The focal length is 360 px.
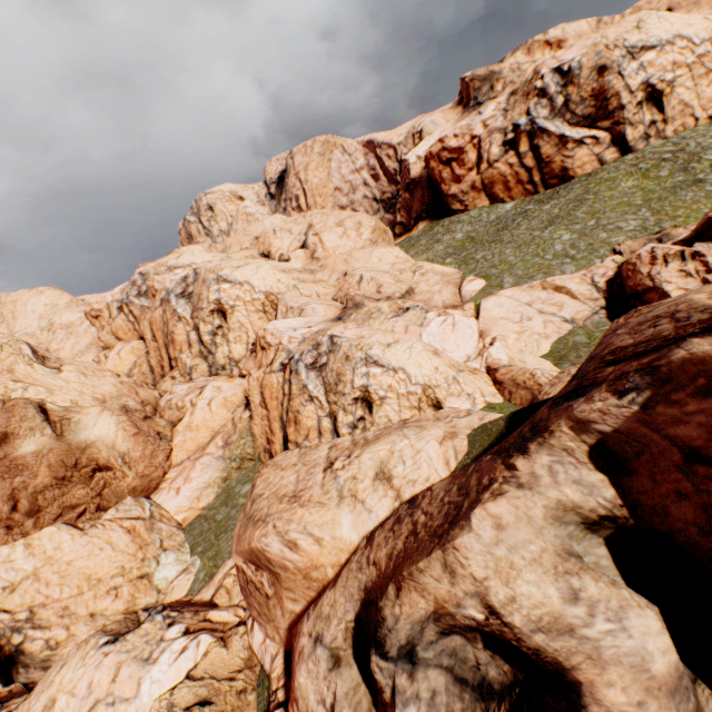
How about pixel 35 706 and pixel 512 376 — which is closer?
pixel 35 706

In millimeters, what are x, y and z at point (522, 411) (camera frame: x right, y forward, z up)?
(2929, 6270, -970)

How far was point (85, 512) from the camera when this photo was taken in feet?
69.2

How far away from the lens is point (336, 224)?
55.3 m

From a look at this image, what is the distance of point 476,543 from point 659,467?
5.12ft

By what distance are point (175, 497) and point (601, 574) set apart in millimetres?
27933

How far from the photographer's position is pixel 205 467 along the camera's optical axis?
26688 millimetres

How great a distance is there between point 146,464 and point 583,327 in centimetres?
3280

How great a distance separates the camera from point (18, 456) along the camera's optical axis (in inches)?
762

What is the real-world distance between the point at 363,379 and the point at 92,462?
17689 mm

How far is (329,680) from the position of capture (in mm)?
3906

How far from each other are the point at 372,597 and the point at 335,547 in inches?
55.5

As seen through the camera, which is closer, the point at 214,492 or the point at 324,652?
the point at 324,652

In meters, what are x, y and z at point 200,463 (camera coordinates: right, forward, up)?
(-11.73, 26.91, -8.11)

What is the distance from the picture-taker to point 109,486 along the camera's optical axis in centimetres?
2267

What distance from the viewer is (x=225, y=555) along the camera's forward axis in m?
19.8

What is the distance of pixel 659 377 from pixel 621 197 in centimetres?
4335

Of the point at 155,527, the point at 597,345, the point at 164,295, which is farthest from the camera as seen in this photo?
the point at 164,295

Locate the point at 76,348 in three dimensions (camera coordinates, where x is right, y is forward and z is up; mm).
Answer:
(-44184, 56219, 1142)

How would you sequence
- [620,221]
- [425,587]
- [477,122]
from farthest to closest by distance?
[477,122], [620,221], [425,587]

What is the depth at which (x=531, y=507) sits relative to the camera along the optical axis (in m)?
3.08

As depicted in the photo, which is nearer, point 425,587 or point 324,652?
point 425,587

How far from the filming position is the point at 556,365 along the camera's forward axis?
75.7ft
